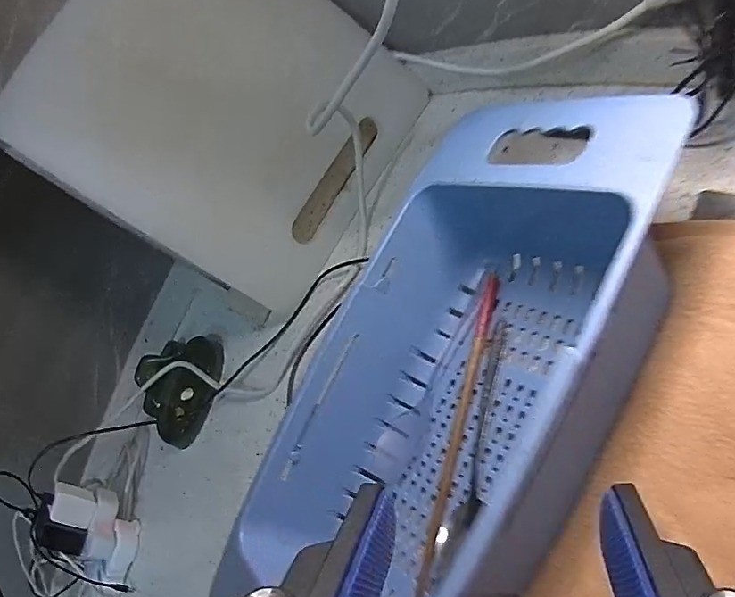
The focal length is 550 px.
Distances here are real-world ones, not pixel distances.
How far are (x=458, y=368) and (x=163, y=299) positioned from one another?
1.719ft

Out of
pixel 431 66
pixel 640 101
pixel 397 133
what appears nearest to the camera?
pixel 640 101

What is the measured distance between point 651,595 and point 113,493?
0.699 meters

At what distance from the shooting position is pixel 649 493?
0.647 feet

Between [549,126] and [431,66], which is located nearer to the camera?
[549,126]

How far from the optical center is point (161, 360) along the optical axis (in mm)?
647

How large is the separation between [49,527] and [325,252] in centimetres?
47.4

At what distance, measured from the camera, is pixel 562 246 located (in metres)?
0.304

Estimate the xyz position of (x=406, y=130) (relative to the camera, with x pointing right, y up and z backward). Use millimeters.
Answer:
(35, 175, -557)

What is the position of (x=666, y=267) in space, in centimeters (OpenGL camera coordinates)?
(15.1, 1.9, -25.2)

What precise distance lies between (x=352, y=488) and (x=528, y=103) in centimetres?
27.4

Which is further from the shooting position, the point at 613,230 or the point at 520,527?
the point at 613,230

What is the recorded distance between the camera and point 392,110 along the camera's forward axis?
548mm

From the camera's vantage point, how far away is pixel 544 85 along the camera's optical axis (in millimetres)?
437

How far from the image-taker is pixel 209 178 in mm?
477

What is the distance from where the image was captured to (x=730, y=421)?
0.612ft

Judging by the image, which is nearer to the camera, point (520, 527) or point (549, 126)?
point (520, 527)

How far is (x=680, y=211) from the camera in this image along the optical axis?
0.296m

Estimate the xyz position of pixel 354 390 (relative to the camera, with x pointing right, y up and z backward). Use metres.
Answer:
(-0.009, -0.059, -0.353)

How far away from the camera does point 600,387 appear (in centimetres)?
21.8

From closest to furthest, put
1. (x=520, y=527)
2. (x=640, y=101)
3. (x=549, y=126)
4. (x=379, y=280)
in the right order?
(x=520, y=527) → (x=640, y=101) → (x=549, y=126) → (x=379, y=280)

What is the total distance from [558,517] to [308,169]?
39.7cm

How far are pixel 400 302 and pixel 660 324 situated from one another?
0.170 metres
